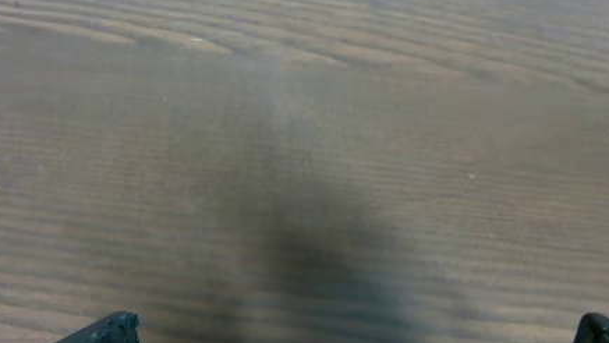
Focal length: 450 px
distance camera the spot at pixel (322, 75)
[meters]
approximately 0.292 meters
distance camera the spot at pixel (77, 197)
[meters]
approximately 0.233 meters
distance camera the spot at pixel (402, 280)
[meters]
approximately 0.217 meters
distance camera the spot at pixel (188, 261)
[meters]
approximately 0.217 meters
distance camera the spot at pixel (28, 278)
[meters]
approximately 0.209 meters
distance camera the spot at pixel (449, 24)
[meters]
approximately 0.333 meters
